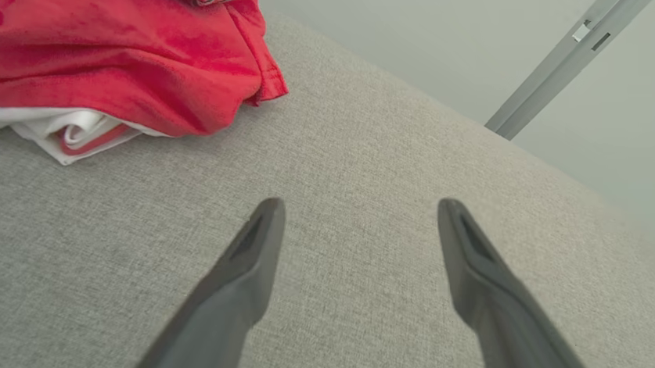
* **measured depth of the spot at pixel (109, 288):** 16.0 centimeters.
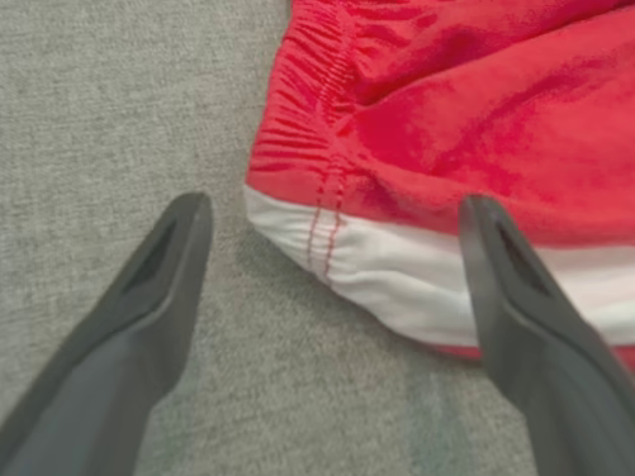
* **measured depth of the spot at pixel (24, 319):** 11.5 centimeters.
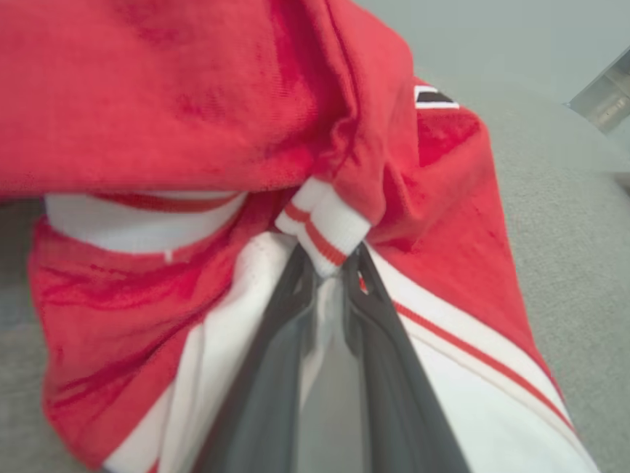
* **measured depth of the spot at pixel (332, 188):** 8.7 centimeters.
